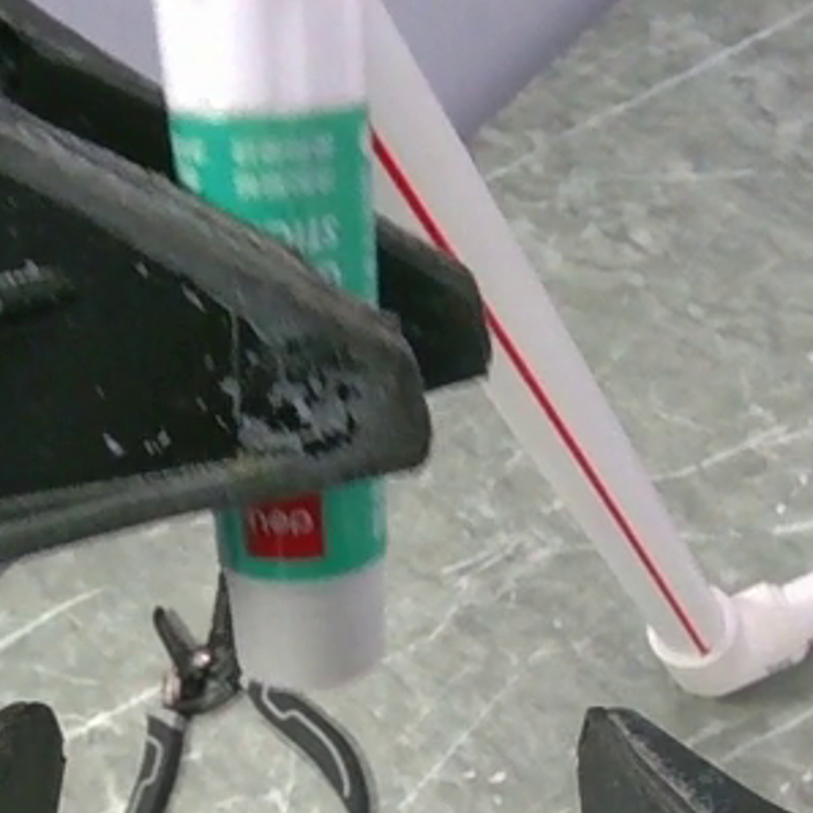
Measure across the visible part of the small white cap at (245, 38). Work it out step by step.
Real span ≈ 1.9 cm
Edge pixels: (159, 42), (364, 33)
Apparent span = √((364 - 159)² + (42 - 33)²) = 205 px
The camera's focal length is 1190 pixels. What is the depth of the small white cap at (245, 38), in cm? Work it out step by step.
Depth = focal length × real span / apparent span = 1190 × 1.9 / 205 = 11.0 cm
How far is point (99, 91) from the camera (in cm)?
12.9
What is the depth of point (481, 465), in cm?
57.5
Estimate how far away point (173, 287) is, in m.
0.107
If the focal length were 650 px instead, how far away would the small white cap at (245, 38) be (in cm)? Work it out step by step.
Depth = focal length × real span / apparent span = 650 × 1.9 / 205 = 6.0 cm
